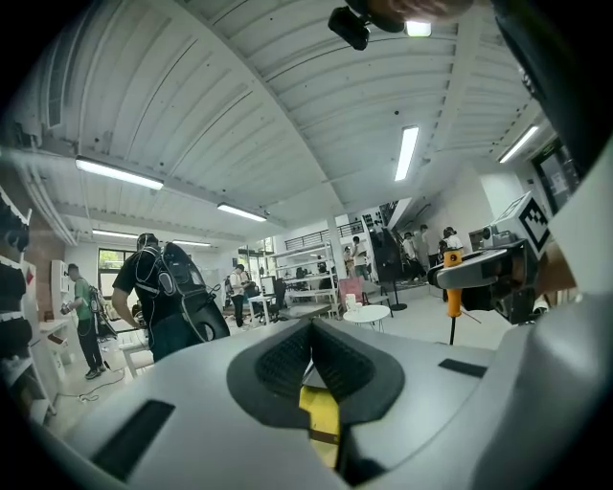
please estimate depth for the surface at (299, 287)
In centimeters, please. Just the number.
476.2

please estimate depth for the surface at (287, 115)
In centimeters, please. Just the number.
121.6

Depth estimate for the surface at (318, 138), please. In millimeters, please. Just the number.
1722

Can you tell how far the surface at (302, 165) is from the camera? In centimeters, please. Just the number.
222.8

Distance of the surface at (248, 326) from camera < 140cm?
no

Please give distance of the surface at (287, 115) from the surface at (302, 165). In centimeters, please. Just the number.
101.8

